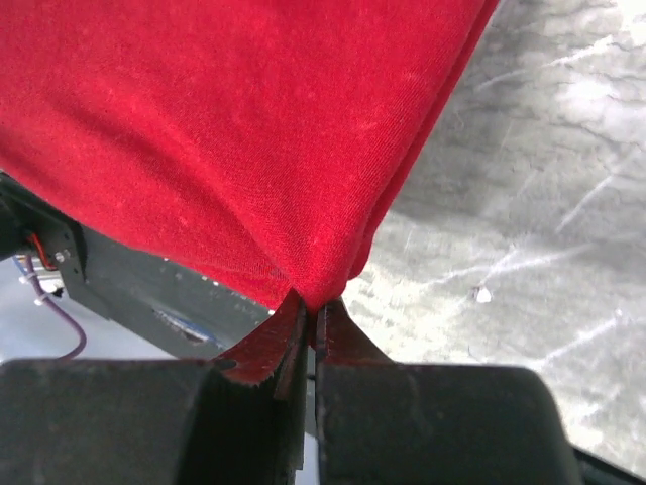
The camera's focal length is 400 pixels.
Find the distance between point x=253, y=35 and the camera. Reply in plain English. Answer: Roughly 16.6 cm from the viewpoint.
how far apart point x=414, y=50 and point x=164, y=20
Reply in plain English. Answer: Somewhere around 12.1 cm.
For this image, determine the depth of point x=171, y=68. Reply in plain English. Answer: Estimated at 18.5 cm.
